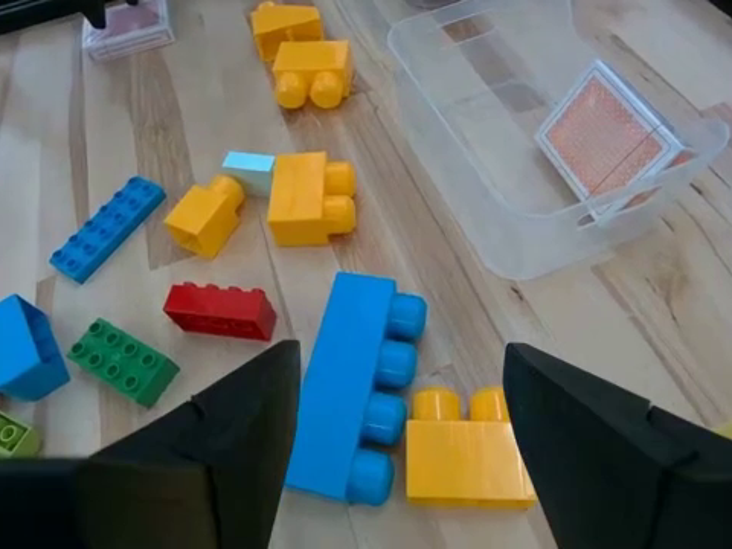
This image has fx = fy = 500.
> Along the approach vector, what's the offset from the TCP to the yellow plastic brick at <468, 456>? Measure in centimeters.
~10.4 centimeters
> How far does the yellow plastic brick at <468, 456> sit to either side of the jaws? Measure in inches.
right: 1.8 inches
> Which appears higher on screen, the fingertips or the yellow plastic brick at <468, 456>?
the fingertips
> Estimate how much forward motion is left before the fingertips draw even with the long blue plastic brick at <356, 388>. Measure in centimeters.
~14.0 centimeters
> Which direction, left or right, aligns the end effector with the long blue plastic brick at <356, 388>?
left
